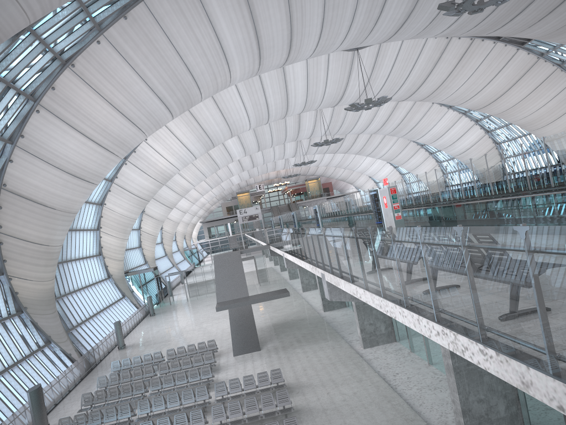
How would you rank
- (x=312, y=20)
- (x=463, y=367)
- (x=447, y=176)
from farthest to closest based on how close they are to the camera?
(x=312, y=20)
(x=447, y=176)
(x=463, y=367)

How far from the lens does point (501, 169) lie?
48.3 feet

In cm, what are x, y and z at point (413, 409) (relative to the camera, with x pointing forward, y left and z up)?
(1508, -400, -605)

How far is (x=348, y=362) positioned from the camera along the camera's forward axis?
20.5 m

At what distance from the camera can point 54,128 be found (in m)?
24.0

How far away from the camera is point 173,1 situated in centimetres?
2257

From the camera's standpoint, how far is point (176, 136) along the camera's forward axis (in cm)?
4250

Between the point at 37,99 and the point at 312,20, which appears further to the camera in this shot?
the point at 312,20

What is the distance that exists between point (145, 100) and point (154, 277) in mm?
27598

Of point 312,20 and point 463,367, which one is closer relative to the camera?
point 463,367

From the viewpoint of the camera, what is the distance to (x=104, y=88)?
24163 millimetres

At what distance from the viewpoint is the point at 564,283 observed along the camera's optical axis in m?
3.05

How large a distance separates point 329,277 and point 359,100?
41.6 meters

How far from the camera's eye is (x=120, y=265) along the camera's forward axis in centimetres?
4651

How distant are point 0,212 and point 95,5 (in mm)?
11410

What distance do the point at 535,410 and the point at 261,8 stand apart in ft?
69.8

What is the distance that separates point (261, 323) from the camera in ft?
105

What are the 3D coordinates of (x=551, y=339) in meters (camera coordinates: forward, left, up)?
(3.30, -1.81, -0.86)

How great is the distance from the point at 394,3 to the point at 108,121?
17288 millimetres

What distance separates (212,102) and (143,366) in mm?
23860

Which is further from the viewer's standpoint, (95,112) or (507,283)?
(95,112)

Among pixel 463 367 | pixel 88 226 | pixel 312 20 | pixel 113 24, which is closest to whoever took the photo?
pixel 463 367

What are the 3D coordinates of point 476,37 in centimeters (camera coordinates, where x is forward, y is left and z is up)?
(4220, -1663, 1501)
